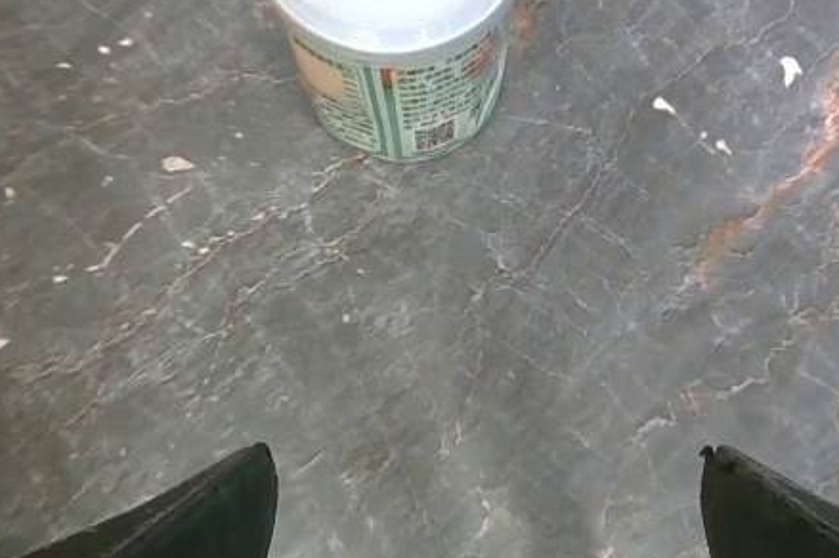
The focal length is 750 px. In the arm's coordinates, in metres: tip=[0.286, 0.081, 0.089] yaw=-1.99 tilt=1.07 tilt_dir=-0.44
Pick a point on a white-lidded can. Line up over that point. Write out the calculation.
White-lidded can: at (394, 12)
Where the gripper would land: (477, 489)
Error right in the picture ≈ -0.021 m
Error up in the picture ≈ 0.108 m
Picture right, in the arm's axes = (cos(yaw), sin(yaw)) = (cos(-1.99), sin(-1.99)) = (-0.407, -0.913)
Picture up, in the arm's axes = (-sin(yaw), cos(yaw)) = (0.913, -0.407)
Move = error right × picture right + error up × picture up = -0.021 × (-0.407, -0.913) + 0.108 × (0.913, -0.407) = (0.107, -0.025) m
New position = tip + move = (0.286, 0.081) + (0.107, -0.025) = (0.393, 0.056) m
Distance to move = √(0.107² + (-0.025)²) = 0.110 m
Lined up before the move (within 0.02 m)? 0.110 ≥ 0.02, so no
